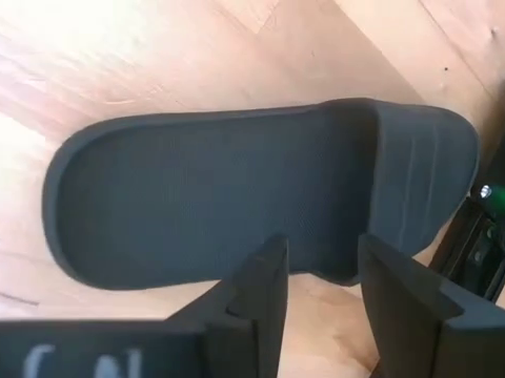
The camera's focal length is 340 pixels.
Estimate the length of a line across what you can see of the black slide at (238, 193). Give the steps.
Real size ~ 22.0 cm
Edges: (44, 198), (468, 188)
Apparent size = sqrt((468 - 44)**2 + (198 - 188)**2) = 424 px
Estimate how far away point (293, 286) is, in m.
0.210
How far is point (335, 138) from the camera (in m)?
0.174
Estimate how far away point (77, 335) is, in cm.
3.5
